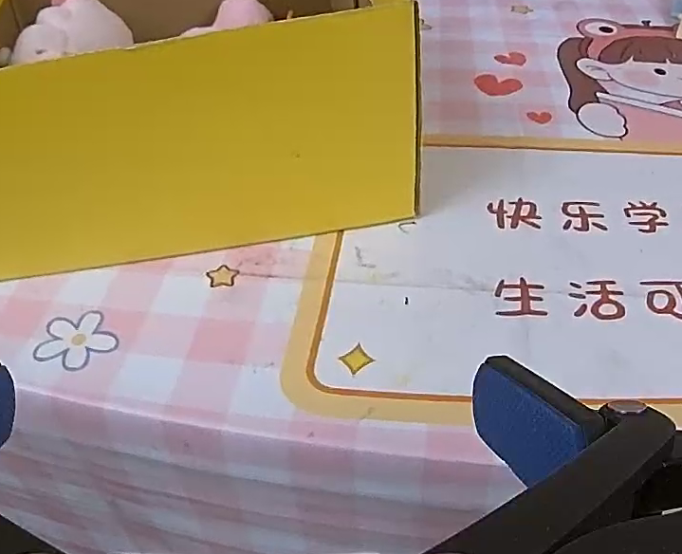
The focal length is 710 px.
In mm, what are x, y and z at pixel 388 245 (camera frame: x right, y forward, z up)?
(23, 347, 15)

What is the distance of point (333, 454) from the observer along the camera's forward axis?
26.2cm

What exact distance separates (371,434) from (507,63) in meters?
0.33

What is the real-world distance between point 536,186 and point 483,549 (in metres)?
0.33

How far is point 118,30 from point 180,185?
16.5 cm

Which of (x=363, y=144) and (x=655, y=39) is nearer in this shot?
(x=363, y=144)

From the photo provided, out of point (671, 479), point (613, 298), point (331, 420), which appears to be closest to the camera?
point (671, 479)

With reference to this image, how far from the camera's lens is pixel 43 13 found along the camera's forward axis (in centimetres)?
39.2

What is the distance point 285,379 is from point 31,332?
0.12 metres

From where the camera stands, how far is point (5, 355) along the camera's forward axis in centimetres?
29.6

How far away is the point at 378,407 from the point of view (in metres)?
0.27

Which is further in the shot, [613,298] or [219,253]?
[219,253]

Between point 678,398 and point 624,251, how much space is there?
0.09m

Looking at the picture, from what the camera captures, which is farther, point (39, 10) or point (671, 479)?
point (39, 10)

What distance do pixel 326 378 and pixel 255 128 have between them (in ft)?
0.37

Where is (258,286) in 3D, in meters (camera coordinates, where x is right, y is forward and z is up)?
(-0.038, 0.329, -0.004)

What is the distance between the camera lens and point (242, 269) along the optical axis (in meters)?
0.34

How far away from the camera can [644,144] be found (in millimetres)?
405

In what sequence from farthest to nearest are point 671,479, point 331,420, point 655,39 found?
point 655,39 → point 331,420 → point 671,479

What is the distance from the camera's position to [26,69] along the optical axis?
0.27 meters

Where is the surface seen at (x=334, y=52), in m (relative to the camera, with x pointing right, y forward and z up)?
(-0.002, 0.290, 0.095)

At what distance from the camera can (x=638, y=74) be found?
475mm

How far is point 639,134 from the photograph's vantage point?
41.5cm
